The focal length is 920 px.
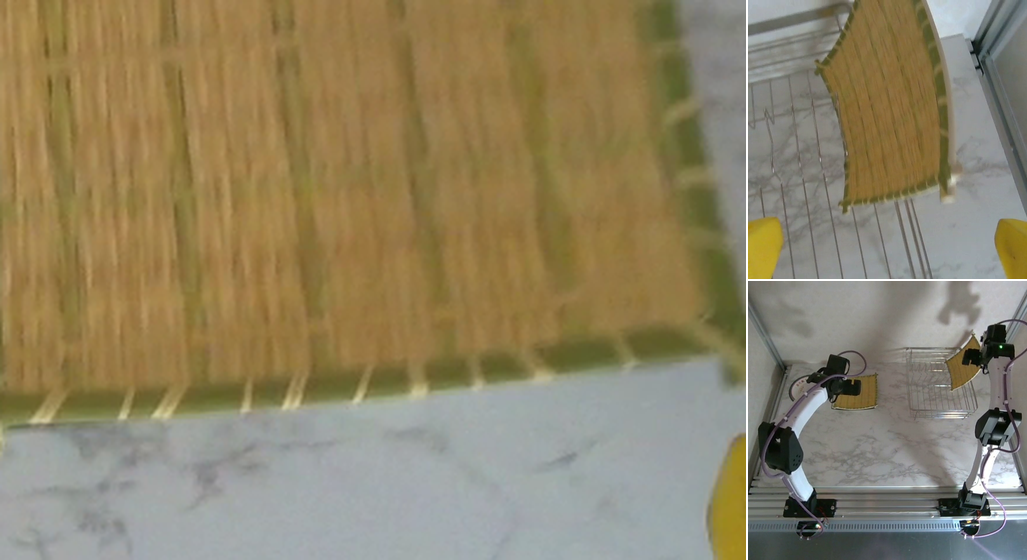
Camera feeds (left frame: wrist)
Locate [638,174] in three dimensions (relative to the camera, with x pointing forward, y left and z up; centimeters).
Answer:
(26.7, -7.3, 3.0)

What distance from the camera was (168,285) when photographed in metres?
0.26

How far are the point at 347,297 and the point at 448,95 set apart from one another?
66 mm

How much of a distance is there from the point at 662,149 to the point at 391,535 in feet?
0.44

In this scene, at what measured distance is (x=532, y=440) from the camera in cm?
28.8

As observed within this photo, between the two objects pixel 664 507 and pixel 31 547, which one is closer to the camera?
pixel 31 547

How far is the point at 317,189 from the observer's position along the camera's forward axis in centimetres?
26.6

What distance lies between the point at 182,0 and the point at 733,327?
0.576ft

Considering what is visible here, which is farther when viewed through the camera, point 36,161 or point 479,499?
point 479,499

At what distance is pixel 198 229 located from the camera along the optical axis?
0.26 m

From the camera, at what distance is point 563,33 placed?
0.27 metres

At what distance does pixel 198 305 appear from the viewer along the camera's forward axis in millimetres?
258

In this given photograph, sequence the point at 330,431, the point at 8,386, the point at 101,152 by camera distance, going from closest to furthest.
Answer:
the point at 8,386, the point at 101,152, the point at 330,431

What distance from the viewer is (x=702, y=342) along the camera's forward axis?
25.2cm

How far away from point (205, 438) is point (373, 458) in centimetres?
5.0

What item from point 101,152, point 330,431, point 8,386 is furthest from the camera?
point 330,431

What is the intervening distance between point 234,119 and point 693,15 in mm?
151

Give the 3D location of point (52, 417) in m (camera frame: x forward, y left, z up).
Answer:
(0.238, 0.084, -0.037)

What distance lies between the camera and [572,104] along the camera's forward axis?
0.27 m

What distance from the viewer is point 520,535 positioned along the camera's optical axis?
28.6 centimetres

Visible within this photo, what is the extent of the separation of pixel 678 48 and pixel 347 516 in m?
0.17

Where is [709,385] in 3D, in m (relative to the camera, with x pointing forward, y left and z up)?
(0.295, -0.099, -0.030)
